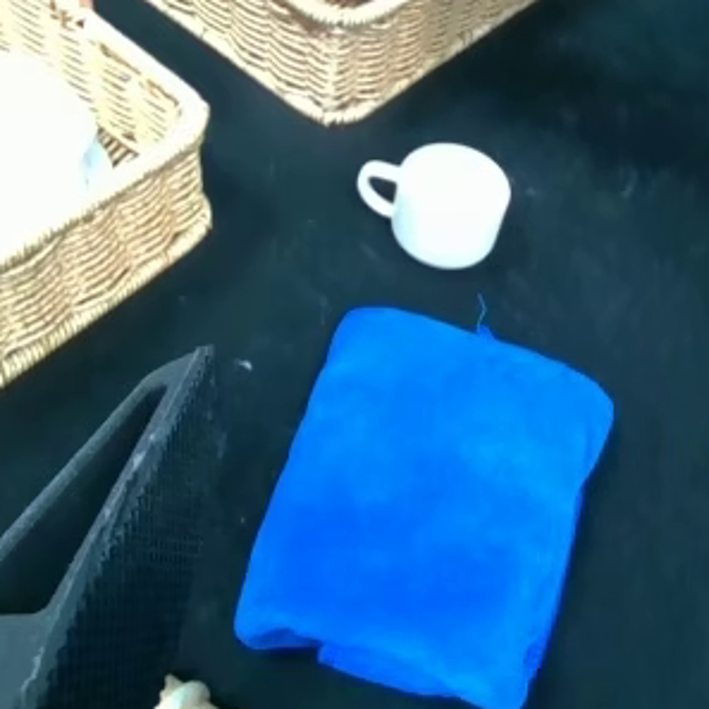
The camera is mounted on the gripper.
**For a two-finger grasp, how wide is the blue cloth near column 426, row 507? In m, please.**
Somewhere near 0.114m.

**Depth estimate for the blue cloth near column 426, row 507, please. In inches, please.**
Its depth is about 11.5in.

